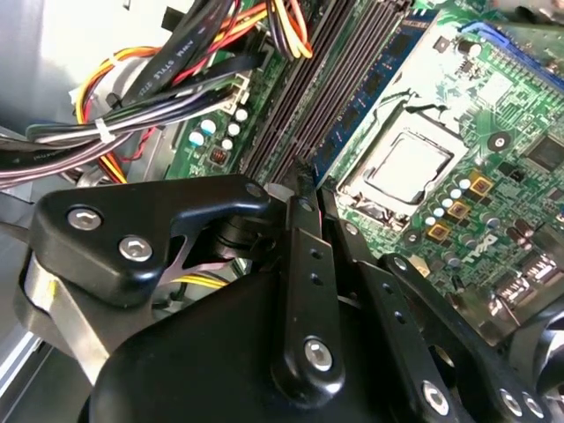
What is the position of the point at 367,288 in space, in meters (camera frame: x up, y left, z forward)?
(-0.020, -0.023, 0.090)

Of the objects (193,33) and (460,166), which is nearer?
(193,33)

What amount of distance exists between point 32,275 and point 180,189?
0.039 metres

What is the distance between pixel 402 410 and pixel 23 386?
7.88 inches

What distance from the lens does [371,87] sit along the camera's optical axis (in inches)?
5.92

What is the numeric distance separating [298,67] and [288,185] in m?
0.057

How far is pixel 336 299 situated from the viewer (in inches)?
3.15

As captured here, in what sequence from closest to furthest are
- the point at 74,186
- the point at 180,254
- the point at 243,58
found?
the point at 180,254, the point at 243,58, the point at 74,186

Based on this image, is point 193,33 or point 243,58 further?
point 243,58

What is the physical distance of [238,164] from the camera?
192 mm

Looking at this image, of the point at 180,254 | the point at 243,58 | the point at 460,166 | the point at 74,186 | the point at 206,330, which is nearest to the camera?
the point at 206,330

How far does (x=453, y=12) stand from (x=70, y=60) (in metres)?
0.198

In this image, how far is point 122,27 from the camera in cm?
18.2

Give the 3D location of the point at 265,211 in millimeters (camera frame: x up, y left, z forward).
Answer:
(-1, 5, 113)

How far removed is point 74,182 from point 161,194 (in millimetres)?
110

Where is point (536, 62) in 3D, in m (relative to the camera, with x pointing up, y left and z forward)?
(0.067, -0.115, 0.156)

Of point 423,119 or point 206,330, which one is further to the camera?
point 423,119

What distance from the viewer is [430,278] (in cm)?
24.4

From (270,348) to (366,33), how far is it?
14.7 cm

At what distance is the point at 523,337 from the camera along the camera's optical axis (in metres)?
0.193

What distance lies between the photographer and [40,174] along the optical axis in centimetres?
12.4

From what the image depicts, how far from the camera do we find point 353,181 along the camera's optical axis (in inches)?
7.83

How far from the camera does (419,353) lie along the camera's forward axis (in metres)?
0.074
